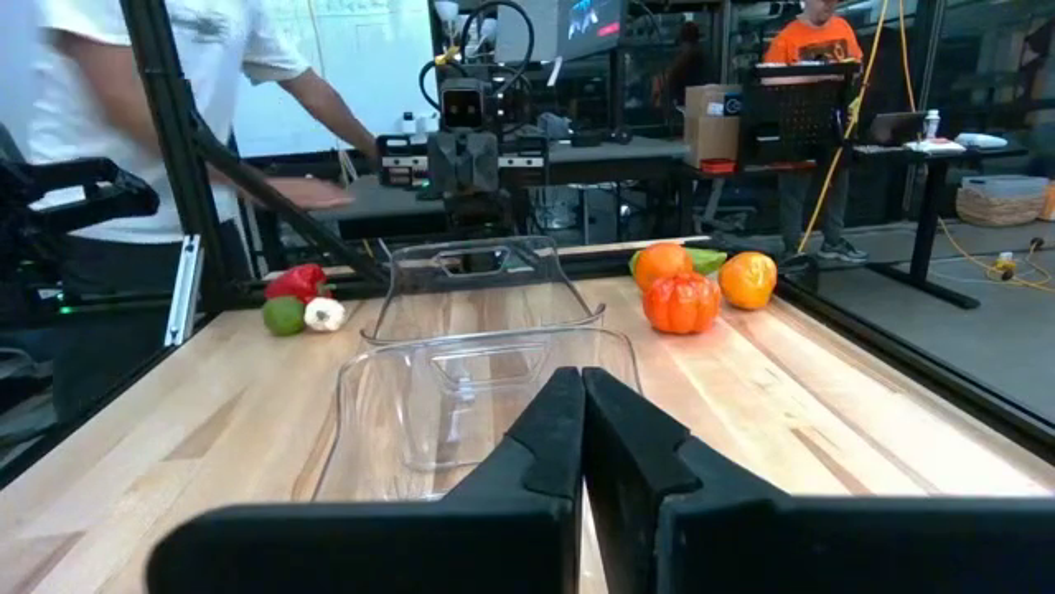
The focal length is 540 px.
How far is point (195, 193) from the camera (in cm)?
66.4
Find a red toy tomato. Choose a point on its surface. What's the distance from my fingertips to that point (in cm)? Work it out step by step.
Where the fingertips would meet: at (589, 391), depth ≈ 10.9 cm
Red toy tomato: at (683, 297), depth ≈ 56.4 cm
Ahead = object depth − fingertip depth = 56.4 − 10.9 = 45.5 cm
Right of the fingertips ≈ 14.3 cm
Down from the fingertips ≈ -2.1 cm
Distance = √(ahead² + right² + down²) = √(45.5² + 14.3² + (-2.1)²) = 47.7 cm
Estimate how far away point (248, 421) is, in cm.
46.0
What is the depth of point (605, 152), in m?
1.156
